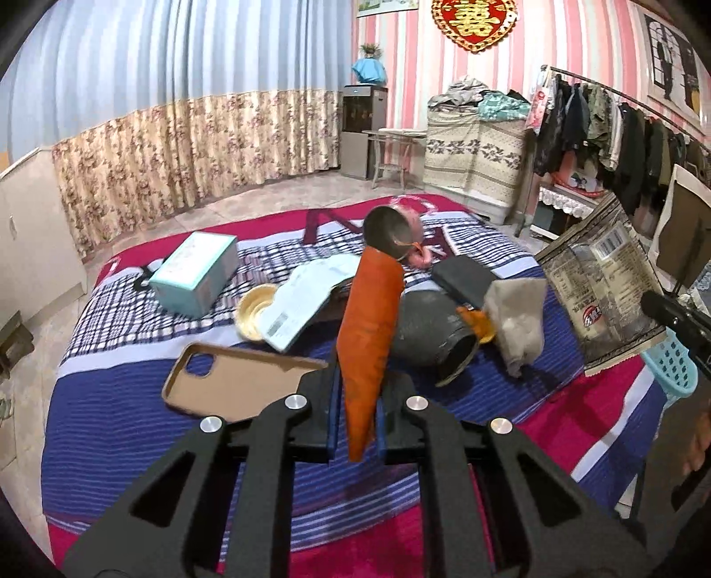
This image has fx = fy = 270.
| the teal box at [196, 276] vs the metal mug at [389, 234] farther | the metal mug |
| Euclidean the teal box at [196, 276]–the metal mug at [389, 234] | 25 centimeters |
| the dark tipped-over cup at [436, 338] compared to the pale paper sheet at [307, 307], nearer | the dark tipped-over cup |
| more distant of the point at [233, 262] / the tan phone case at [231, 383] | the point at [233, 262] |
